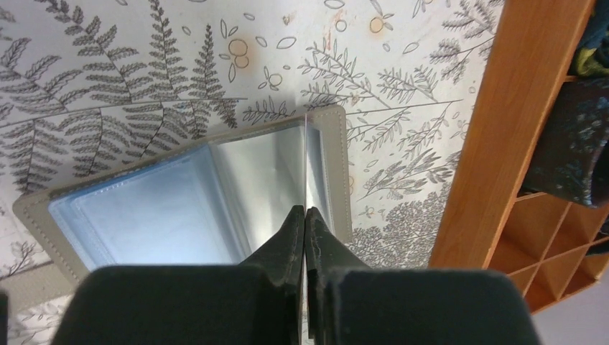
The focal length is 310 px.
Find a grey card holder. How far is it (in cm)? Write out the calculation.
Location: (189, 208)
Edges: (35, 238), (347, 172)
Apparent size = sqrt((347 - 35)^2 + (238 - 172)^2) = 319 px
Actual size: about 16.2 cm
Distance = focal length * actual size / apparent size = 310 * 16.2 / 319 = 15.7 cm
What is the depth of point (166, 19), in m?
0.13
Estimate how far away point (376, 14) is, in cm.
16.8
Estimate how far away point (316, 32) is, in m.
0.16
